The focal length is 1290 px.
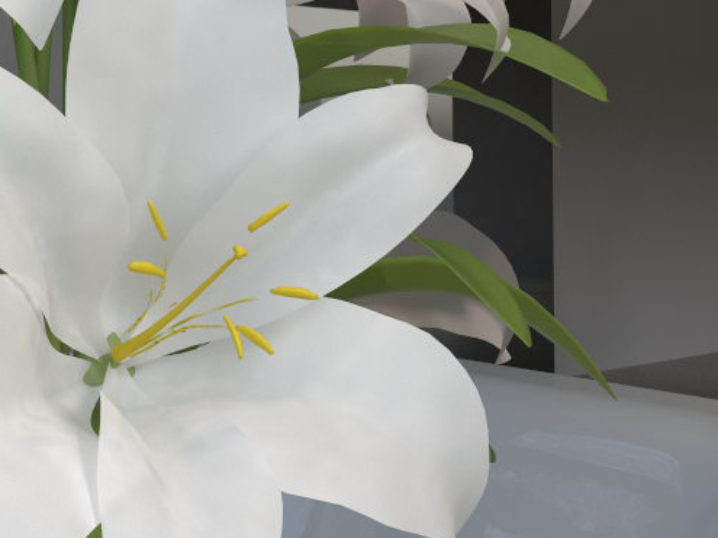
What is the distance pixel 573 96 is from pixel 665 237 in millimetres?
848

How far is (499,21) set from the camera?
423mm

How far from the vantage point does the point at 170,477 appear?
1.12ft

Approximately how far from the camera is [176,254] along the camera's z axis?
389 mm

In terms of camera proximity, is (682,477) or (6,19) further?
(682,477)

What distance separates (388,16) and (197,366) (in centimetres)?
30

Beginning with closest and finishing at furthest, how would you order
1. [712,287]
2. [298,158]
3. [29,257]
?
[29,257], [298,158], [712,287]

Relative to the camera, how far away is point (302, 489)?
345 millimetres

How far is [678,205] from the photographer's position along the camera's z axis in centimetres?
575

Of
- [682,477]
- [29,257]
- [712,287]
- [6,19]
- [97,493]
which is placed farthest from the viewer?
[712,287]

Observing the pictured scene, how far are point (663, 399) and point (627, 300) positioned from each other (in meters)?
3.58

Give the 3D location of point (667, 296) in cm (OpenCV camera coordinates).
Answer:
(140, 13, 573)

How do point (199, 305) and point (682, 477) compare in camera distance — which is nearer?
point (199, 305)

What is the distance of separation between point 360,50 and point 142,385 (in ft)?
0.49

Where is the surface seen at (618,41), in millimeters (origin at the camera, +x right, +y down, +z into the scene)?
(1122, -985, 5459)

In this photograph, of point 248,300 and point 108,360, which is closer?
point 248,300

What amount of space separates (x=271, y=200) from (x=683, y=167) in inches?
221

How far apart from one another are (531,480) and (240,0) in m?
1.79

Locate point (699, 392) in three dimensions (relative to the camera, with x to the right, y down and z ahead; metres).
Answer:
(1.32, 0.48, 4.93)

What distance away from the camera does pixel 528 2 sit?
16.8ft

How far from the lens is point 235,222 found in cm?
38

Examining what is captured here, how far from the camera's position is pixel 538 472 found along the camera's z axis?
6.87 feet

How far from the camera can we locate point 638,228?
18.3ft
